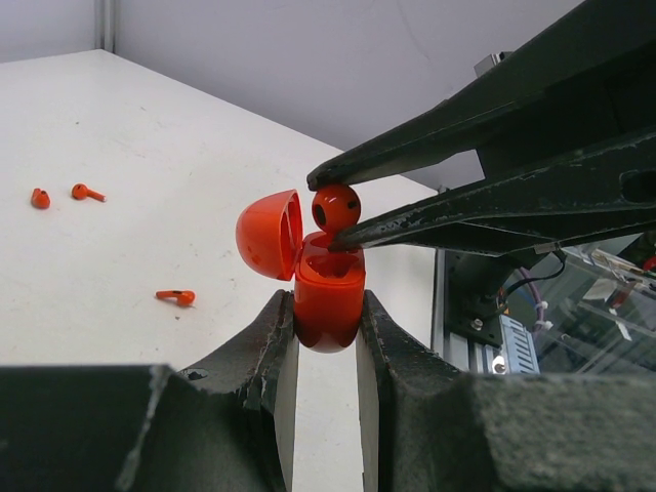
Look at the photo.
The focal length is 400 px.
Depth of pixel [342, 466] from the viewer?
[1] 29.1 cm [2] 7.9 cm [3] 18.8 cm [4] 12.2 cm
1
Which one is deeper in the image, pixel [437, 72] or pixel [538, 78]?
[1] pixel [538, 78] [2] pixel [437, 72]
2
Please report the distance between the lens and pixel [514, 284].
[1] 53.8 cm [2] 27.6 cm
1
